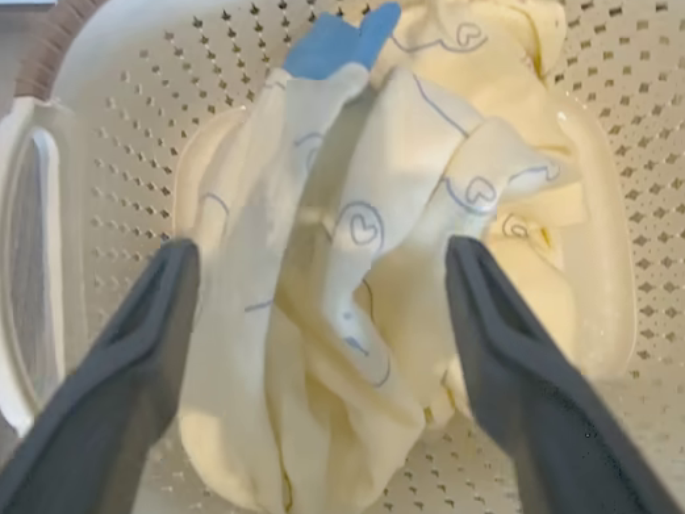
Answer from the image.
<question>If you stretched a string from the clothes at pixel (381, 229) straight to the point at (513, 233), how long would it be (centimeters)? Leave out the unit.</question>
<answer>10.9</answer>
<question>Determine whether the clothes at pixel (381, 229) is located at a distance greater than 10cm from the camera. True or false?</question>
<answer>True</answer>
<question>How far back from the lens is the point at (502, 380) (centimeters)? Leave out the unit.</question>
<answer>7.7</answer>
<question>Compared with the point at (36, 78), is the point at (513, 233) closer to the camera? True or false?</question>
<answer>False</answer>
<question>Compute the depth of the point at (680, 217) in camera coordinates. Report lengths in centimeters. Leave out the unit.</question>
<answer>28.4</answer>
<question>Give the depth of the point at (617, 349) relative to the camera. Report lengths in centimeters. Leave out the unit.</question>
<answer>31.4</answer>
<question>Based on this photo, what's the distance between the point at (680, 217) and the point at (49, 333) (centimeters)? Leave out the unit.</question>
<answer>26.4</answer>
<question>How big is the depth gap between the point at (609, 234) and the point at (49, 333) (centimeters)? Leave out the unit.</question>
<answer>8.6</answer>
